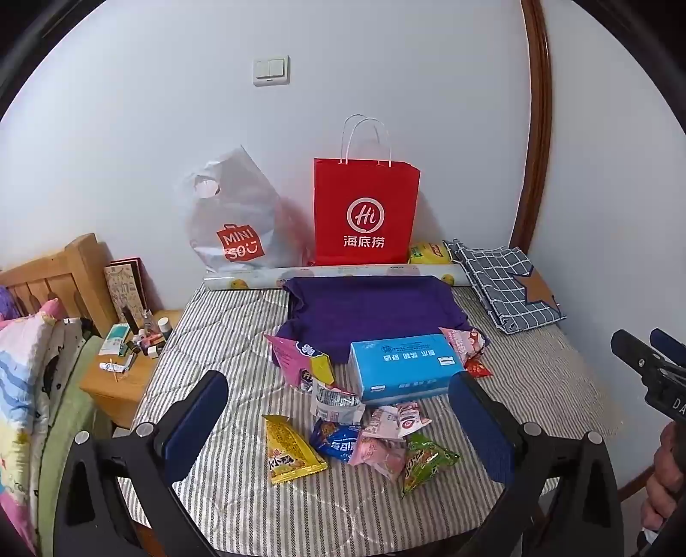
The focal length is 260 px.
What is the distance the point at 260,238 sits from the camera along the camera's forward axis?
21.48 inches

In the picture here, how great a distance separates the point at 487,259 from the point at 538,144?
44.9 centimetres

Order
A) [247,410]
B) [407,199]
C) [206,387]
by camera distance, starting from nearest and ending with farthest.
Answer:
[206,387] → [247,410] → [407,199]

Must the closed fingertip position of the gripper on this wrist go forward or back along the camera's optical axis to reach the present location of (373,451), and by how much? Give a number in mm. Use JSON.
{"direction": "forward", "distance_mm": 144}

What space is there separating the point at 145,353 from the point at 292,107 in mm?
774

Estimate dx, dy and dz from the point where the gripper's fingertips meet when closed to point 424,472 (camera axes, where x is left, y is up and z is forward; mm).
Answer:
(-95, -161, 106)

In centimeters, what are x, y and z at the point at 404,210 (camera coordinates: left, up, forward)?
(-14.8, 19.9, 56.6)

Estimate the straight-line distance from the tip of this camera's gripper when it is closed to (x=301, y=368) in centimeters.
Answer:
20.5

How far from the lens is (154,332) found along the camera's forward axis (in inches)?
26.23

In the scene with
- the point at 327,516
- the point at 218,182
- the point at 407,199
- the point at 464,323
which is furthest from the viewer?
the point at 407,199

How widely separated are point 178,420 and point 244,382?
1.108ft

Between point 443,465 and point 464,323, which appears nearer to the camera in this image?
point 443,465

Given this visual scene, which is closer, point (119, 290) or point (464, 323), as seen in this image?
point (464, 323)

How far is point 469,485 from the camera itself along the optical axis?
0.24 metres

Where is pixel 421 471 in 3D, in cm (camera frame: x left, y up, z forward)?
(-9.1, -19.4, 23.7)

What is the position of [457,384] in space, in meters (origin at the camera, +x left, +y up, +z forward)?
(-0.051, -0.037, 0.101)

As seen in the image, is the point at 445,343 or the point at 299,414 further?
the point at 445,343

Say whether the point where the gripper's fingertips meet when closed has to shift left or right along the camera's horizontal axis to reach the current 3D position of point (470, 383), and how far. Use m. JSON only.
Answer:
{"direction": "right", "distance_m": 0.053}

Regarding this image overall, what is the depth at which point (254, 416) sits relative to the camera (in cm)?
33.0

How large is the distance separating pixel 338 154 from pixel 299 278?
1.099ft

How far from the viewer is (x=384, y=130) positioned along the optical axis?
1.881 ft

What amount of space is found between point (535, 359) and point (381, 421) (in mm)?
369

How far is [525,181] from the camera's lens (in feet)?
2.14

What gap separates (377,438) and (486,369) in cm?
21.6

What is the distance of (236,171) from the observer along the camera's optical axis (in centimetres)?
43.1

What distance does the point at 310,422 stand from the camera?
12.99 inches

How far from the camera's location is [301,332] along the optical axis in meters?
0.47
